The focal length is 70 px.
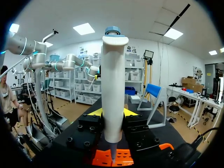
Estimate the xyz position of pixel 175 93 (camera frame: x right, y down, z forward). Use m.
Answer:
(2.637, 0.490, 2.267)

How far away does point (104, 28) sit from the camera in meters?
1.97

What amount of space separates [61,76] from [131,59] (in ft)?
9.54

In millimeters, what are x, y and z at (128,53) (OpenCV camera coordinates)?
(568, -1064, 2598)

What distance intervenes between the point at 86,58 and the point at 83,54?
800 millimetres

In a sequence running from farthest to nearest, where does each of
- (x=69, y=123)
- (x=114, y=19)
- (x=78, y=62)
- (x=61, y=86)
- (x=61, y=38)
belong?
(x=61, y=86) → (x=61, y=38) → (x=114, y=19) → (x=69, y=123) → (x=78, y=62)

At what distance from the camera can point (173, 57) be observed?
231.9 centimetres

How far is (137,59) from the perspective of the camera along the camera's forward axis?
205.3 cm

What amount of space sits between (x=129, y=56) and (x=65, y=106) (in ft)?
9.63

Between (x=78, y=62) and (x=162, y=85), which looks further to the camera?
(x=162, y=85)

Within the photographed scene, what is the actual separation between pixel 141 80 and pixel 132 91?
2.240ft

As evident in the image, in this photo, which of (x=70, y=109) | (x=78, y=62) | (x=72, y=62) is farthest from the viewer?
(x=70, y=109)

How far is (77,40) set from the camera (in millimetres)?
2666

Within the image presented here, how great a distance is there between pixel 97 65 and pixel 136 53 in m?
1.50

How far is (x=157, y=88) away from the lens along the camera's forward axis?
1.344 ft

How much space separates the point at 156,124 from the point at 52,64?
1.21 meters

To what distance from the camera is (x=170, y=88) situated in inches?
77.04

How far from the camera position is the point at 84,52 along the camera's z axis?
2.84 m

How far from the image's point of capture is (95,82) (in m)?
2.83

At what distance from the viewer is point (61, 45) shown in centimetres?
282.5

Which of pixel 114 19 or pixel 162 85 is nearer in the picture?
pixel 114 19

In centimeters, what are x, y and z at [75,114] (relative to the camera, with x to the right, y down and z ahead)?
(-105.9, 90.5, 173.9)

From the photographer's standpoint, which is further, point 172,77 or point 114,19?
point 172,77
